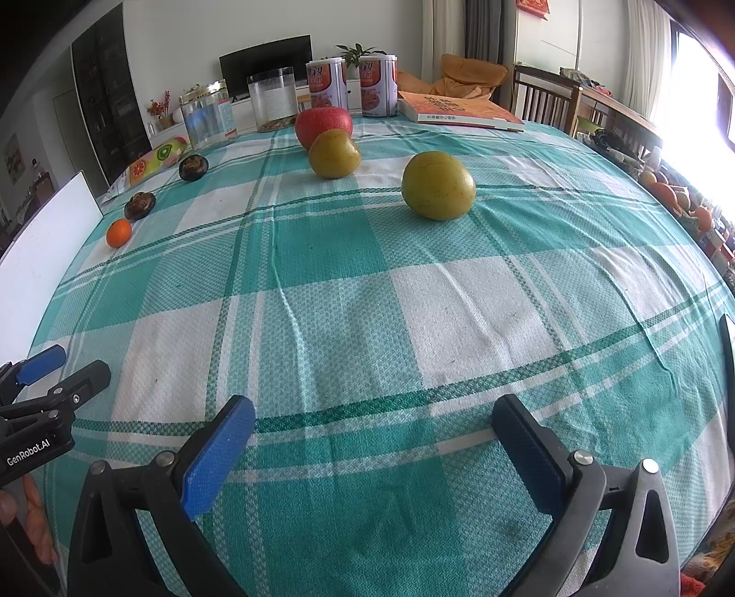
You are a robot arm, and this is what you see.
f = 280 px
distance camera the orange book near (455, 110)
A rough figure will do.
36 cm
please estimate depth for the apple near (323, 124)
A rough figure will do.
26 cm
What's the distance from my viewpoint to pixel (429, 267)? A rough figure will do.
16 cm
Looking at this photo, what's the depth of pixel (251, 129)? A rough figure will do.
42 cm
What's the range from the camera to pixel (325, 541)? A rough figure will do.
8 cm
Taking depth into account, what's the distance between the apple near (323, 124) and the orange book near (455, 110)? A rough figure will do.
25 cm
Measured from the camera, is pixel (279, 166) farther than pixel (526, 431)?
yes
